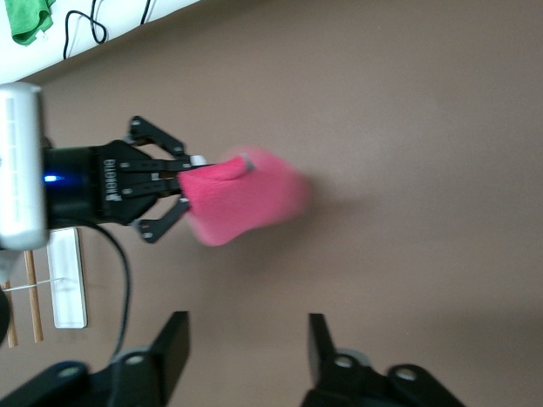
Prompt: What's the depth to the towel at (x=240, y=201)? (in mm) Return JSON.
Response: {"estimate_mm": 368}

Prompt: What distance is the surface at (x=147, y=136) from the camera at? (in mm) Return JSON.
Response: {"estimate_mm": 374}

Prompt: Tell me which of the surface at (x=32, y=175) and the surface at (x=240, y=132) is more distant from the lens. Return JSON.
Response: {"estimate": "surface at (x=240, y=132)"}

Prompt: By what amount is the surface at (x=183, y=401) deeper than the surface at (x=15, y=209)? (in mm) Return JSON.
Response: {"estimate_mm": 404}

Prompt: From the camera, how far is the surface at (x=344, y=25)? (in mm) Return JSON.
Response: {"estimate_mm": 551}

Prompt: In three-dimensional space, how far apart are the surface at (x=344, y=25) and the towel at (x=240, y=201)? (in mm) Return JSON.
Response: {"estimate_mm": 376}

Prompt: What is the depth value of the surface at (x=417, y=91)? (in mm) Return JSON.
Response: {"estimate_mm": 506}

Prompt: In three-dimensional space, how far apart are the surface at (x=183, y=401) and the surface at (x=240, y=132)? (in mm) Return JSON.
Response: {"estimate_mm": 555}

